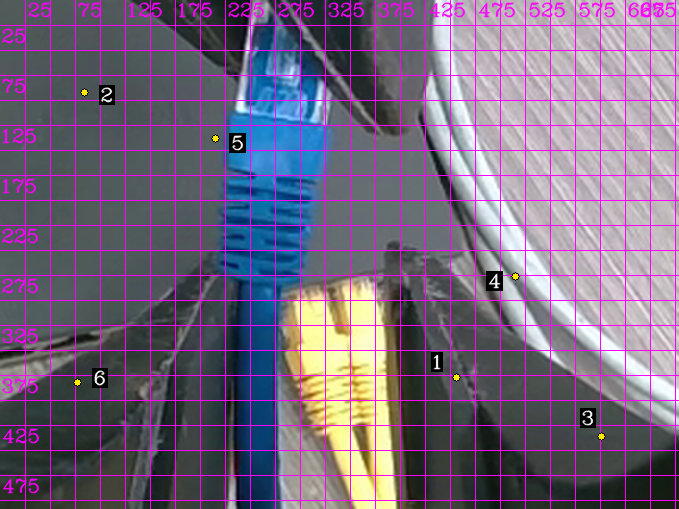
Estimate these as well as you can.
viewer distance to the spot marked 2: 21.8 cm.
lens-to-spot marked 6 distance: 9.4 cm.
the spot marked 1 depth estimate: 9.5 cm.
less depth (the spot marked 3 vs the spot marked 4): The spot marked 3.
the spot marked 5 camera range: 22.9 cm.
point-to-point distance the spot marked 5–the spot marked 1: 14.6 cm.
